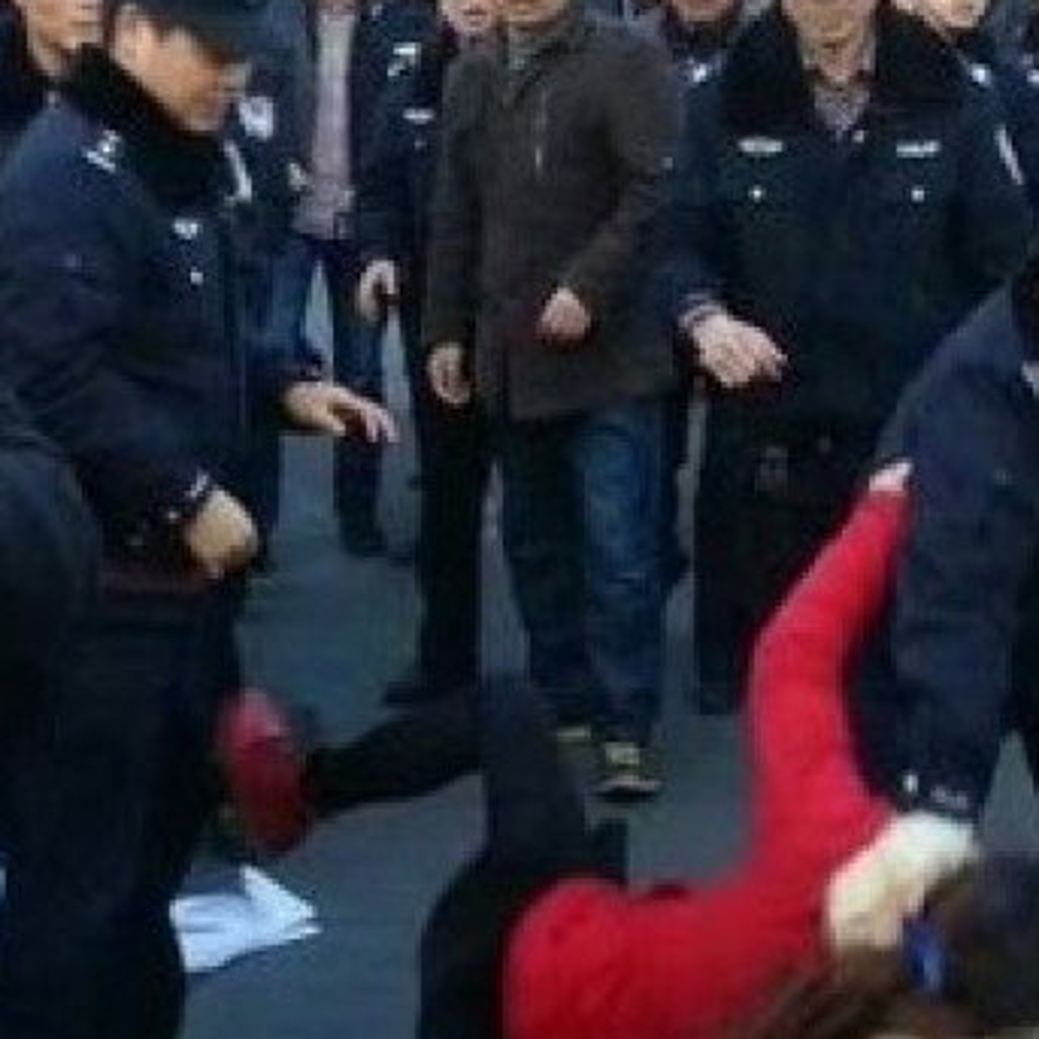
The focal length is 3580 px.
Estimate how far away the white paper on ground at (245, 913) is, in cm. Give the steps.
Endpoints: (180, 952), (313, 906)
Physical span ≈ 26.9 cm
Apparent span = √((313 − 180)² + (952 − 906)²) = 141 px
Depth = focal length × physical span / apparent span = 3580 × 26.9 / 141 = 683.0 cm
